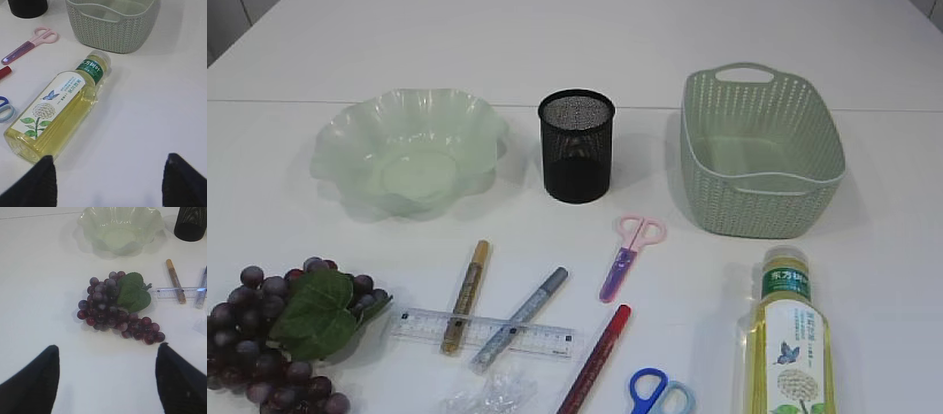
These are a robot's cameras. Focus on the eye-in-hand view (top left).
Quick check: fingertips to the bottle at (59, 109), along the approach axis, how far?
around 20.8 centimeters
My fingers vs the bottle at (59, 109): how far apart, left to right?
left by 5.9 centimeters
